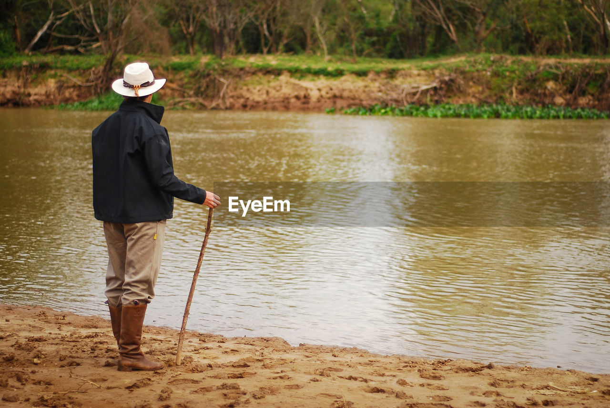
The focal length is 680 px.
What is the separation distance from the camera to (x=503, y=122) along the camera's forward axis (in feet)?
94.0

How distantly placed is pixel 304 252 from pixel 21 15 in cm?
4073

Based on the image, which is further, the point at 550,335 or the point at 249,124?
the point at 249,124

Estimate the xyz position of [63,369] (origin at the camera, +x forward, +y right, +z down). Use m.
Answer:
(4.12, -1.45, 1.00)

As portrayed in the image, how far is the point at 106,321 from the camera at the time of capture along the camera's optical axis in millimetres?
5496

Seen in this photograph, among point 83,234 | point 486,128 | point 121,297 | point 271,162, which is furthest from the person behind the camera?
point 486,128

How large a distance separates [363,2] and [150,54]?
19.4 m

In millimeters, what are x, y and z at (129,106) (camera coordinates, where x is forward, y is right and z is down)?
(4301, -1102, -612)

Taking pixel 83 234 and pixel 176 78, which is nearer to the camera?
pixel 83 234

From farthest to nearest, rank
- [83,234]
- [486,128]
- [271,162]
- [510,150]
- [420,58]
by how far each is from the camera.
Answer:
[420,58], [486,128], [510,150], [271,162], [83,234]

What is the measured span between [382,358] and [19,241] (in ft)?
17.2

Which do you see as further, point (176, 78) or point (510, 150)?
point (176, 78)

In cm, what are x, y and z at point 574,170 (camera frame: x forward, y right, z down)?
(1438, 567, -70)

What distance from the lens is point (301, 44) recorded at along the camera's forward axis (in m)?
53.0

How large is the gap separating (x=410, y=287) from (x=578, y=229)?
12.0ft

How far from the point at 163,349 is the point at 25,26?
148 feet

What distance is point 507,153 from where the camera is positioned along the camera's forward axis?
56.3 ft

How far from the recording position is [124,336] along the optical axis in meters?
4.17

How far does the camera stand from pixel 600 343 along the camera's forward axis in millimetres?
5238

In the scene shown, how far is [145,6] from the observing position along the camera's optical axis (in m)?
40.3

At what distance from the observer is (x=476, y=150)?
1794 cm

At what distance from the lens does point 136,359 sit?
4.16 meters

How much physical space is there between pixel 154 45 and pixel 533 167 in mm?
30635
